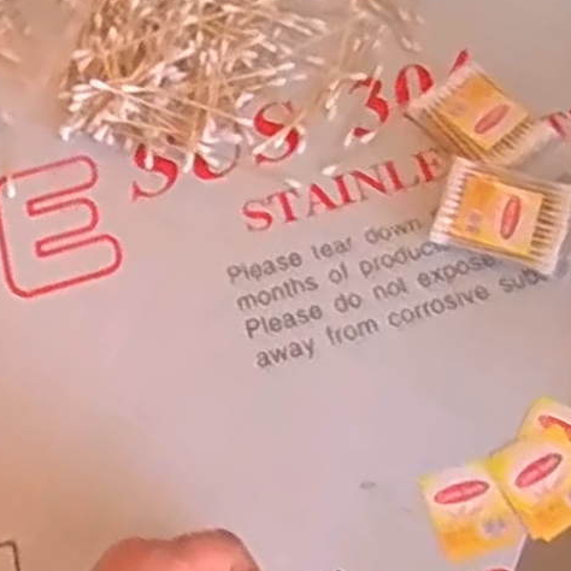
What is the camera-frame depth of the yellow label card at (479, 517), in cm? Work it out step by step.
Edges: (457, 466), (486, 553)
Actual span across the line of sight ≈ 4.7 cm
Apparent span = sqrt((486 - 457)^2 + (553 - 466)^2) = 92 px
Focal length ≈ 910 px
Distance = focal length * actual span / apparent span = 910 * 4.7 / 92 = 46.5 cm
